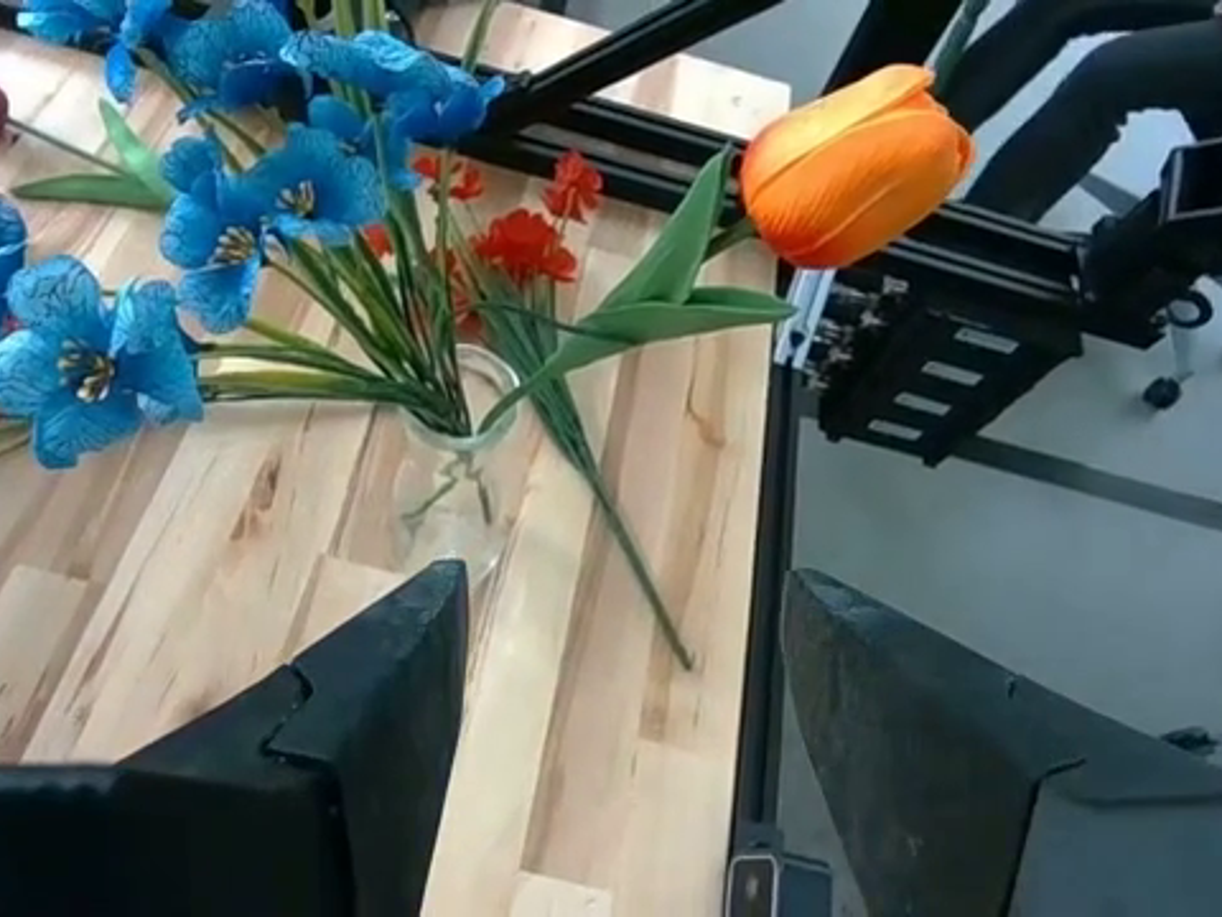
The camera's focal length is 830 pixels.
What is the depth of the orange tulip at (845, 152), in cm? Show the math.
True span: about 3.2 cm
Edge pixels: (817, 103), (894, 238)
Span in pixels = sqrt((894 - 817)^2 + (238 - 103)^2) = 155 px
Distance from the camera = focal length * true span / span in pixels = 830 * 3.2 / 155 = 17.1 cm
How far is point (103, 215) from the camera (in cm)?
49.0
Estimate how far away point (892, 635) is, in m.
0.084
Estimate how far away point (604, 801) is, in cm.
38.3
